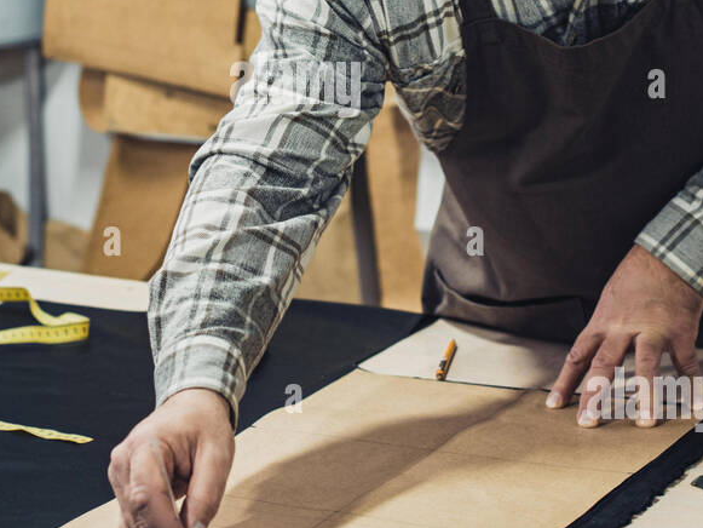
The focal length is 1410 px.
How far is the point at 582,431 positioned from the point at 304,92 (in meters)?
0.41

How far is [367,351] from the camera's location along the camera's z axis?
154cm

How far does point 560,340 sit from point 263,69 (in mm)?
446

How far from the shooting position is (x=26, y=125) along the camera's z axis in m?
3.23

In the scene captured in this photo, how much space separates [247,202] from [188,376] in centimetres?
18

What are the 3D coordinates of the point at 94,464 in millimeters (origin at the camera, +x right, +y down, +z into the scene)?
(-227, 177, 1258)

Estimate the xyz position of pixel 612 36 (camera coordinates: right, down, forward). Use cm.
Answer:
(26, -23, 140)

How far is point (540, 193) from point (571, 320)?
0.46ft

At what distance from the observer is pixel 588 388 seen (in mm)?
1304

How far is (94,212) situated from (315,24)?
1835 millimetres

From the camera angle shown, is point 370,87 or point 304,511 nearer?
point 304,511

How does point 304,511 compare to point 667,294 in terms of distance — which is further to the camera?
point 667,294

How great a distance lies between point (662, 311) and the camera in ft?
4.53

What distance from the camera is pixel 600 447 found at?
124 centimetres

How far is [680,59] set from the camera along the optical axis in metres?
1.44

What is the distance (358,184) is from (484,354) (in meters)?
1.32

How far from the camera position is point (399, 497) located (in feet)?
3.78

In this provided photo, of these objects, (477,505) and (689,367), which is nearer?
(477,505)

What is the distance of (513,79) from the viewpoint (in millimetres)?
1439

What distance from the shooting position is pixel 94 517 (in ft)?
3.75

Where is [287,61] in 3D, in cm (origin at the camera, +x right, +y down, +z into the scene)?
(-6, -20, 137)
